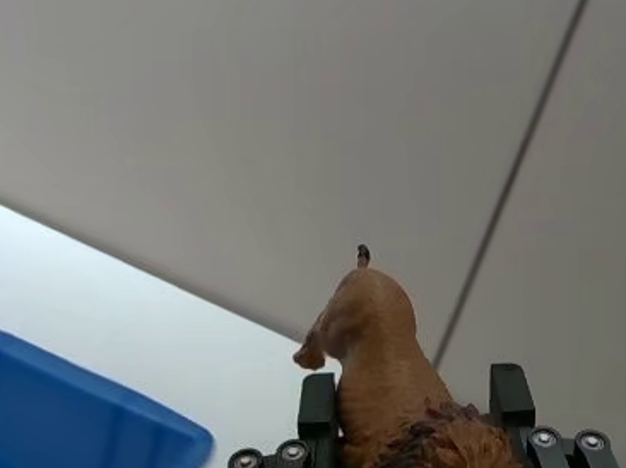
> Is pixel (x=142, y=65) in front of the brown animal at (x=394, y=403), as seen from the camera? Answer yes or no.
no
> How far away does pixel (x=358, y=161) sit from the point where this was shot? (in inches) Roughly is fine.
roughly 21 in
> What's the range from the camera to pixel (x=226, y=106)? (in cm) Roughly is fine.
roughly 56 cm
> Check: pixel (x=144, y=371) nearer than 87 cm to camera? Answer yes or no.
yes
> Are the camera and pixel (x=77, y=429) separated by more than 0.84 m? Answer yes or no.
no
